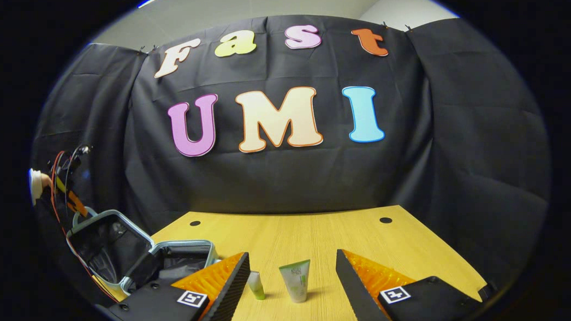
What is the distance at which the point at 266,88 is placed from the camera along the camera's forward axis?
0.77m

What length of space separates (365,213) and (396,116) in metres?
0.56

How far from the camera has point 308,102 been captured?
754 millimetres

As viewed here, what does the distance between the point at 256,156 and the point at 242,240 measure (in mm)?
399

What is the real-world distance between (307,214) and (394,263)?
18.44 inches

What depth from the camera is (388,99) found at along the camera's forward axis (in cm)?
72.3

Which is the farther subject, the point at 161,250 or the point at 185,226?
the point at 185,226

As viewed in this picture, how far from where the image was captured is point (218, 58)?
2.478ft

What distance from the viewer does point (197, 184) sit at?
78.1cm

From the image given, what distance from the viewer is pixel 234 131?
75.7 centimetres

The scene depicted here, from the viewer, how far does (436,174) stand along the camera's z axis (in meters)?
0.69

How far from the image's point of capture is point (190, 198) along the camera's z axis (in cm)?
79.9

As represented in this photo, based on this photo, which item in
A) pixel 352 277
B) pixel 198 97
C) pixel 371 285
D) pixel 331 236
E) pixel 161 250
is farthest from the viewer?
pixel 198 97

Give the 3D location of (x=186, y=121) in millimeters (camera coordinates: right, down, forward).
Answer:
(-492, -233, 762)

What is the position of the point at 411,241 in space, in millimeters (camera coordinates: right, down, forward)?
(432, 300, 422)

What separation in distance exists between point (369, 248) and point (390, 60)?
107.1cm

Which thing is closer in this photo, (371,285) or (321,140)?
(371,285)
